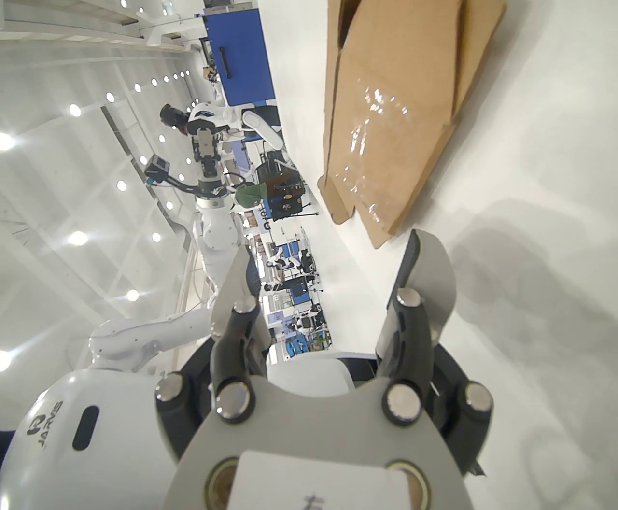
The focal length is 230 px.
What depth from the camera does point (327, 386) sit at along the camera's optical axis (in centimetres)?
45.0

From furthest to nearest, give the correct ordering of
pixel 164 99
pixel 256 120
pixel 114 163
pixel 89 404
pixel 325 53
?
pixel 164 99
pixel 114 163
pixel 256 120
pixel 89 404
pixel 325 53

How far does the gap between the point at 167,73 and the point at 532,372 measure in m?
8.072

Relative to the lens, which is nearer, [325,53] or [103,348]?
[325,53]

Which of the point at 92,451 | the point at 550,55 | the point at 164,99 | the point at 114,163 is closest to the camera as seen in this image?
the point at 550,55

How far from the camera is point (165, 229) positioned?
5.794 metres

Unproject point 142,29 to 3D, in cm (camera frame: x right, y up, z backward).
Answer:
(-384.1, 458.5, -459.3)

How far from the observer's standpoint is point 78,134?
140.71 inches

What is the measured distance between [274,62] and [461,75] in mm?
510

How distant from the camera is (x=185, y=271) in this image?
6025 millimetres

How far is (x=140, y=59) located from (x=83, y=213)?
4.080 metres

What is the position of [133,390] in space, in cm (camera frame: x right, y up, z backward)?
(-33.7, -27.8, -38.9)

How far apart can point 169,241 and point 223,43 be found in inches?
234.97

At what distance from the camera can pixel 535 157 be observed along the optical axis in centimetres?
7.8

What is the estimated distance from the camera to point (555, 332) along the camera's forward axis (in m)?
0.087

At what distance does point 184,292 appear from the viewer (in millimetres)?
5815

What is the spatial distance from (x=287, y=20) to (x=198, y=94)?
7678 millimetres

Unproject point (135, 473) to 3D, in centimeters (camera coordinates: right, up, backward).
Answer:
(-26.7, -34.4, -29.1)

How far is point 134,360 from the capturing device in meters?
0.521

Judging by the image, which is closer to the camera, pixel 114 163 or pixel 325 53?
pixel 325 53

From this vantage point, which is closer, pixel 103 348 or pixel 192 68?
pixel 103 348

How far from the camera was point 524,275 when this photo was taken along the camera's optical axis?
0.093 metres

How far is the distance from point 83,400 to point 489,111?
0.626 meters
